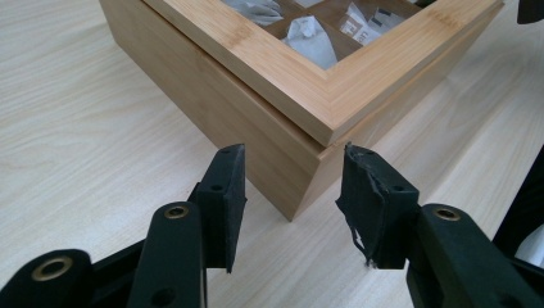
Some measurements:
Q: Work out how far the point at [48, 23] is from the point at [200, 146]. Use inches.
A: roughly 8.1 inches
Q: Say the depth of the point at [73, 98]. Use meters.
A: roughly 0.214 meters
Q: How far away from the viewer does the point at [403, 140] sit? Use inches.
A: roughly 8.9 inches
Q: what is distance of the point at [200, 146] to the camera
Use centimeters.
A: roughly 20.2 centimeters
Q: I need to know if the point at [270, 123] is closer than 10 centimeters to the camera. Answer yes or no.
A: no
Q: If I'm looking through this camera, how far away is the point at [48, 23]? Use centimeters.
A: roughly 26.0 centimeters
